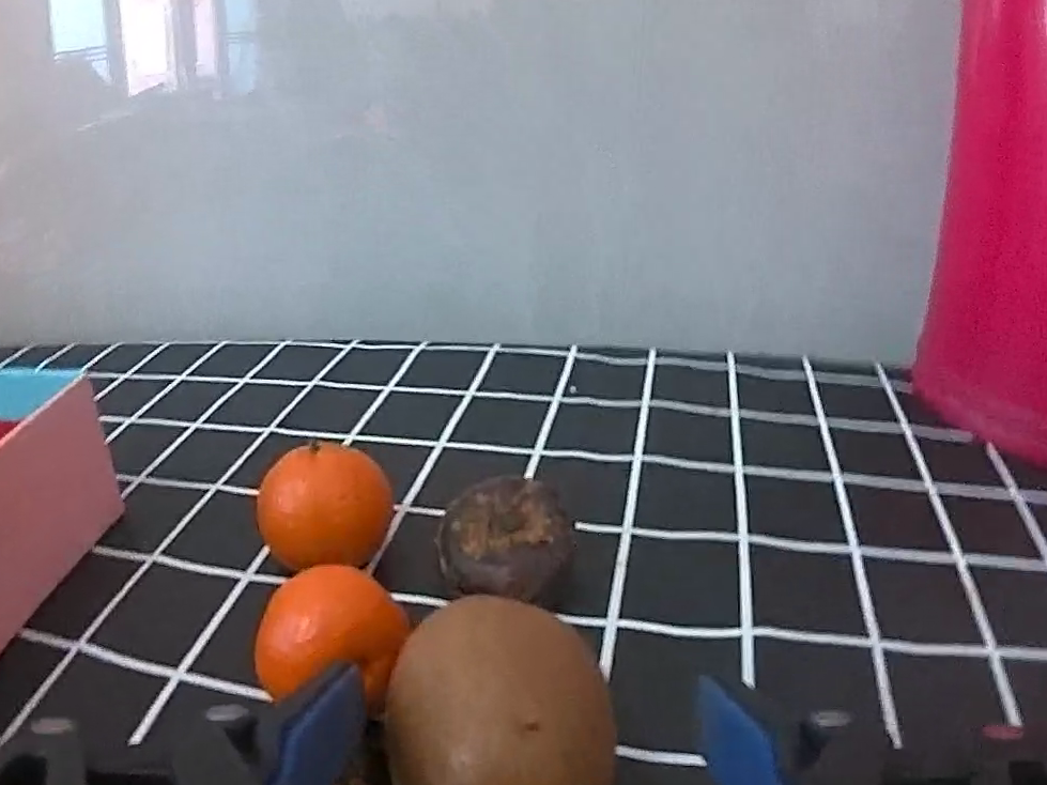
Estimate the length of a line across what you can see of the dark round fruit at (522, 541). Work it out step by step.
Physical size ≈ 4.0 cm
Opposite edges: (438, 532), (574, 547)
Size in the image = √((574 − 438)² + (547 − 532)²) = 137 px
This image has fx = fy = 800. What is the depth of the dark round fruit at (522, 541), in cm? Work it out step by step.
Depth = focal length × physical size ÷ size in the image = 800 × 4.0 ÷ 137 = 23.4 cm
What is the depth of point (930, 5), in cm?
30.9
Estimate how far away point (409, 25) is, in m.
0.36
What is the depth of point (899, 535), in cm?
26.2
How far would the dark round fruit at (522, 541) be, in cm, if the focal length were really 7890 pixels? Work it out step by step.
Depth = focal length × physical size ÷ size in the image = 7890 × 4.0 ÷ 137 = 230.4 cm
